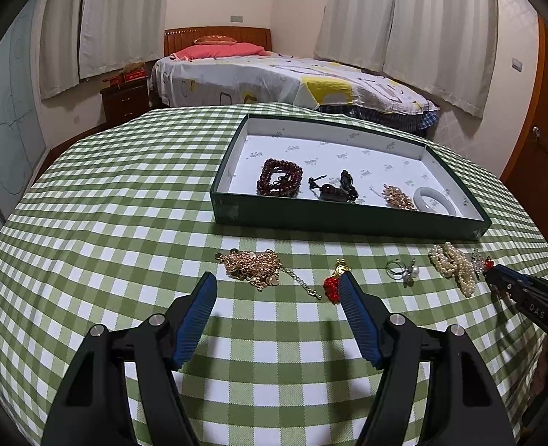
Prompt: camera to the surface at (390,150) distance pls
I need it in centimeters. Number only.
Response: 33.2

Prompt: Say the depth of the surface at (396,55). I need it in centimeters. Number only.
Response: 115.0

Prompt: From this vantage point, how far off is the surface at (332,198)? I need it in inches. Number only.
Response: 8.5

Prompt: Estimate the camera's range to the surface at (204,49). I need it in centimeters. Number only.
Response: 146.0

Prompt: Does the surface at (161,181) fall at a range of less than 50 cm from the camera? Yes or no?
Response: Yes

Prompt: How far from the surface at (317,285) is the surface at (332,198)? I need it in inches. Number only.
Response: 3.8

